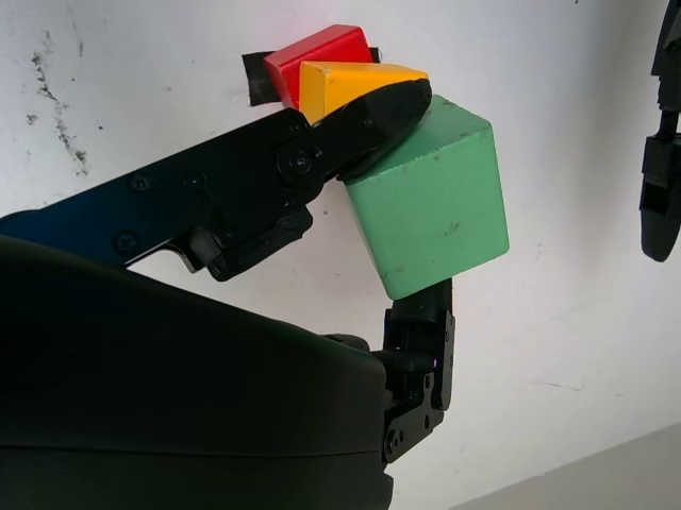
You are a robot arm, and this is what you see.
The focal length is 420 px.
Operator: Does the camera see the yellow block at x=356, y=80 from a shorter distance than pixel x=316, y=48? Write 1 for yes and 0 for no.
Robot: 1
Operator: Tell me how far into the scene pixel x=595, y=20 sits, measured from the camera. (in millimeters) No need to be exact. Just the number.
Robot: 303
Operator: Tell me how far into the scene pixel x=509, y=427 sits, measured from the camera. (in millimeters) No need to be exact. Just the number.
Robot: 556
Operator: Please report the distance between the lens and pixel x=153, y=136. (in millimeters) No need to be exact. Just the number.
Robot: 250
